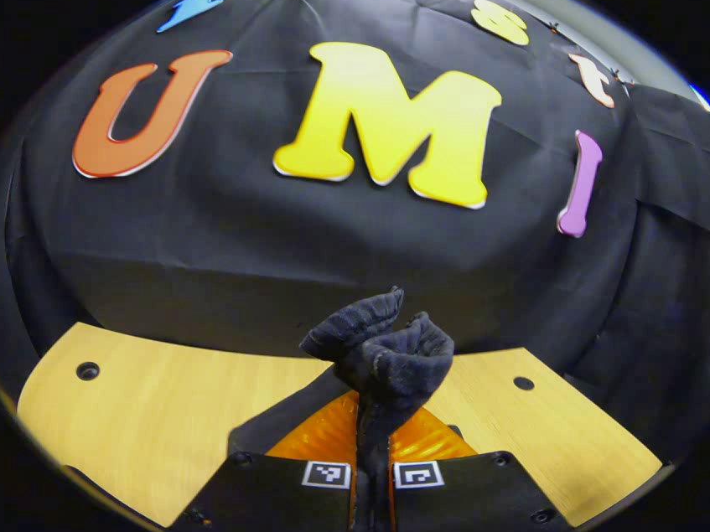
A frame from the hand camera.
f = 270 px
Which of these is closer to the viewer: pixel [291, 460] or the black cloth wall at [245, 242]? pixel [291, 460]
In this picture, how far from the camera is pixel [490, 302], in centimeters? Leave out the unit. 50.7
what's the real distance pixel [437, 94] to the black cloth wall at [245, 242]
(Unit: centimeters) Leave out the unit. 40.0
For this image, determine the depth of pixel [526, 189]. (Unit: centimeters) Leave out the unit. 42.4
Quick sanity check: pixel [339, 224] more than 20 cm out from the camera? Yes
